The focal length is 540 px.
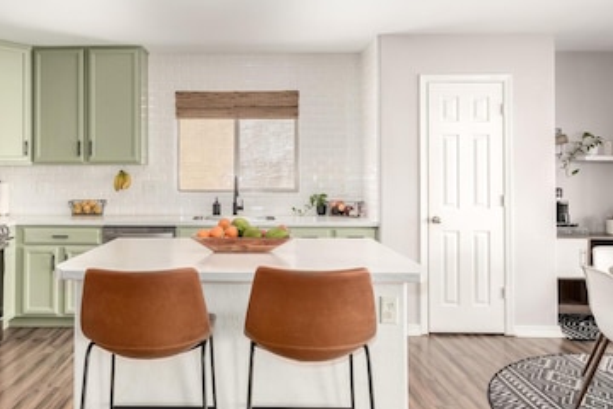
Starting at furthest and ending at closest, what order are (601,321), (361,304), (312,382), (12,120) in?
(12,120)
(601,321)
(312,382)
(361,304)

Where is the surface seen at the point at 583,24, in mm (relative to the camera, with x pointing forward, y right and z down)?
(4454, 2177, -1443)

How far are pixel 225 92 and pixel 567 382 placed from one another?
11.9 ft

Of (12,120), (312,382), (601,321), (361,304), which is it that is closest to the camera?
(361,304)

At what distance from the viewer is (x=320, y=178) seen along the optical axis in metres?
5.39

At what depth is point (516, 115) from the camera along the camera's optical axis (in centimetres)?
473

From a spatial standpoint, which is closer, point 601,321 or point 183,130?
point 601,321

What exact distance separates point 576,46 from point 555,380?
3.11 metres

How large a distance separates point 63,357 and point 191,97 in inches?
103

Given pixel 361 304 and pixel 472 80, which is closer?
pixel 361 304

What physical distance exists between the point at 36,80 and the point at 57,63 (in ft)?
0.81

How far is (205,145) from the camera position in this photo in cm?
528

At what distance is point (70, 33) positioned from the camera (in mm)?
4246

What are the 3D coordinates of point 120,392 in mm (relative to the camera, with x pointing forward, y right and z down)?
(2385, -831, 828)

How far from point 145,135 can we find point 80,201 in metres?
0.89

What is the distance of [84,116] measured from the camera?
4.74 m

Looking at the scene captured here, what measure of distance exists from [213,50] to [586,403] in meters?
3.94

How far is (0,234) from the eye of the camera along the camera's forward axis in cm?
399

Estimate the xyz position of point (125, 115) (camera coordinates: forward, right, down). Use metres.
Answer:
(4.77, -1.68, -0.83)

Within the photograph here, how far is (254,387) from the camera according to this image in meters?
2.44

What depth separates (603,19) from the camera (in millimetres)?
4322

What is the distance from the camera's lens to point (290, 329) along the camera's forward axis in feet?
6.48

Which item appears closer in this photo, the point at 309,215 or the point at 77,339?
the point at 77,339
